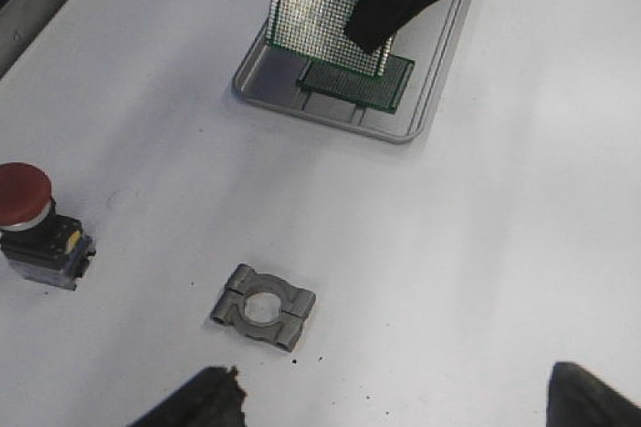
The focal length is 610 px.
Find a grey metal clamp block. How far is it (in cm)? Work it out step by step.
Position in the image: (280, 332)
Edges: (224, 291), (303, 324)
Apparent size = sqrt((303 - 224)^2 + (324 - 291)^2) = 86 px
Actual size ≈ 5.2 cm
Distance from the camera = focal length * actual size / apparent size = 610 * 5.2 / 86 = 36.9 cm
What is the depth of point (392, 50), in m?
0.51
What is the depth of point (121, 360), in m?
0.35
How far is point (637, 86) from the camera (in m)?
0.51
